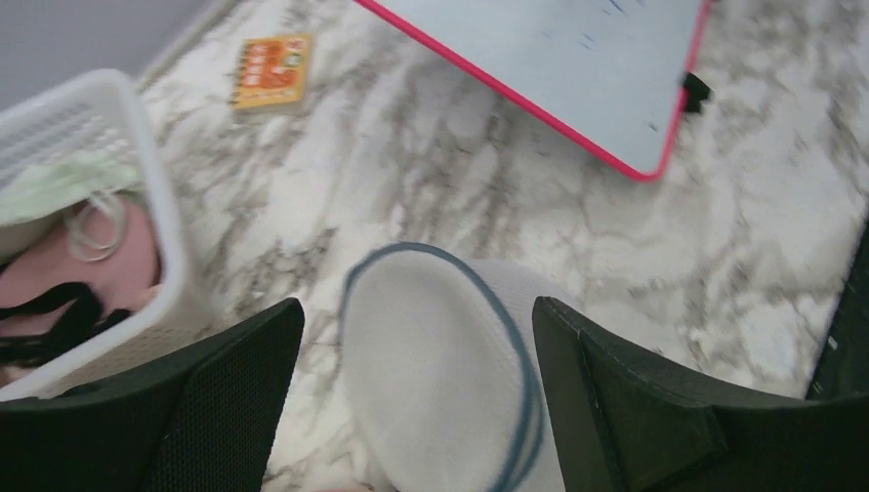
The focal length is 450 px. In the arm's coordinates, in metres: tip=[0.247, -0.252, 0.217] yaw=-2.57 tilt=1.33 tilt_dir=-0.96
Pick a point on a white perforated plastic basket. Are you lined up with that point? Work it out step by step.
White perforated plastic basket: pixel (85, 117)
Spot straight below the gripper: (453, 369)
Error right in the image ≈ -0.332 m
Error up in the image ≈ 0.240 m
Image right, in the arm's axes = (cos(yaw), sin(yaw)) = (cos(-2.57), sin(-2.57)) = (-0.841, -0.541)
Image up, in the arm's axes = (-sin(yaw), cos(yaw)) = (0.541, -0.841)
Move = error right * image right + error up * image up = -0.332 * (-0.841, -0.541) + 0.240 * (0.541, -0.841) = (0.409, -0.022) m
Target = tip + move = (0.247, -0.252) + (0.409, -0.022) = (0.656, -0.274) m
Distance to move = sqrt(0.409^2 + (-0.022)^2) = 0.410 m
Lined up (within 0.02 m)? 0.410 >= 0.02, so no
